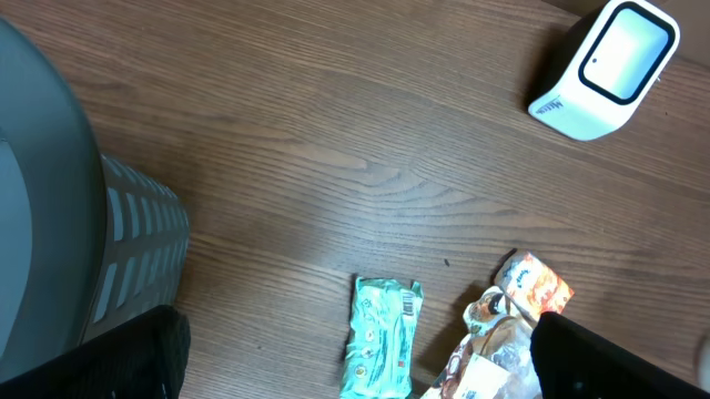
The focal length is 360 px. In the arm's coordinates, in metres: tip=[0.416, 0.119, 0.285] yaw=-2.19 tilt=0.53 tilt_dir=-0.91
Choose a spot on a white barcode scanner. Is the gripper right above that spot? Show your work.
White barcode scanner: pixel (619, 44)
Going straight down, the gripper lands at: (309, 246)
Gap right in the picture ≈ 0.302 m
Gap up in the picture ≈ 0.207 m
Picture right, in the arm's axes = (cos(yaw), sin(yaw)) = (cos(-2.19), sin(-2.19)) = (-0.580, -0.814)
Picture up, in the arm's axes = (-sin(yaw), cos(yaw)) = (0.814, -0.580)
Move = gap right · picture right + gap up · picture up = 0.302 · (-0.580, -0.814) + 0.207 · (0.814, -0.580) = (-0.007, -0.366) m
Goal = tip + move = (0.416, 0.119) + (-0.007, -0.366) = (0.409, -0.247) m
Distance to move = √((-0.007)² + (-0.366)²) = 0.366 m
Lined up (within 0.02 m)? 0.366 ≥ 0.02, so no
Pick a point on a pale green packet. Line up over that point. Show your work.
Pale green packet: pixel (385, 303)
Going straight down, the gripper lands at: (309, 246)
Gap right in the picture ≈ 0.077 m
Gap up in the picture ≈ -0.056 m
Picture right, in the arm's axes = (cos(yaw), sin(yaw)) = (cos(-2.19), sin(-2.19)) = (-0.580, -0.814)
Picture up, in the arm's axes = (-sin(yaw), cos(yaw)) = (0.814, -0.580)
Move = gap right · picture right + gap up · picture up = 0.077 · (-0.580, -0.814) + (-0.056) · (0.814, -0.580) = (-0.090, -0.030) m
Goal = tip + move = (0.416, 0.119) + (-0.090, -0.030) = (0.326, 0.089) m
Distance to move = √((-0.090)² + (-0.030)²) = 0.095 m
Lined up before moving (within 0.02 m)? 0.095 ≥ 0.02, so no
